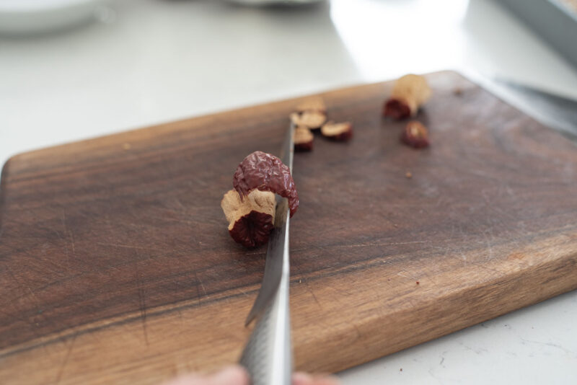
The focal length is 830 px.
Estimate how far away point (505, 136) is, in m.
0.44
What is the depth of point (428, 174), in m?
0.41
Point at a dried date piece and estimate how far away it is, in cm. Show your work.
Pixel: (265, 177)
Edge pixels: (239, 165), (298, 195)
Size in pixels = sqrt((298 - 239)^2 + (195 - 165)^2) = 66 px
Real size ≈ 2.8 cm
Depth = focal length * real size / size in pixels = 830 * 2.8 / 66 = 35.2 cm
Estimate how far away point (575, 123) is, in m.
0.46
